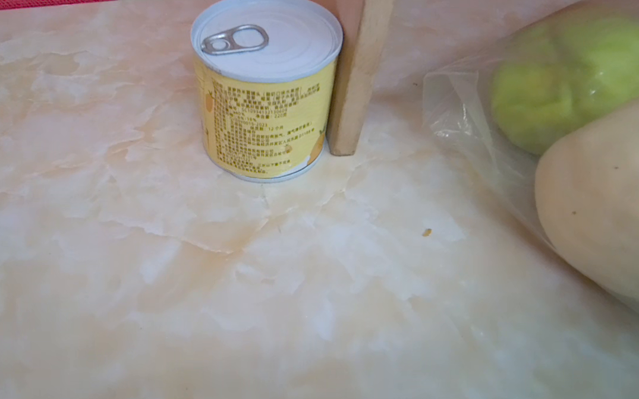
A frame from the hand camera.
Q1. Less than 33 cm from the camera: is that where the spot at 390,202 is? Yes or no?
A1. Yes

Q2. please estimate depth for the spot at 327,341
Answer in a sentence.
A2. The camera is 17.0 cm from the spot at 327,341.

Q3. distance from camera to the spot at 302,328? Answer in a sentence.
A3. The camera is 17.1 cm from the spot at 302,328.

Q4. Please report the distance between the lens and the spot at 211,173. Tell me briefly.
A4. Roughly 21.9 cm from the viewpoint.

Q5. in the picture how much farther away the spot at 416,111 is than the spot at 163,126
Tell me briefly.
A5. Close to 3.6 cm.

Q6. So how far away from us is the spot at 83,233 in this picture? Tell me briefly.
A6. 18.4 cm, roughly.

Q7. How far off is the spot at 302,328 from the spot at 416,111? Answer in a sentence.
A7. I'd say 16.3 cm.

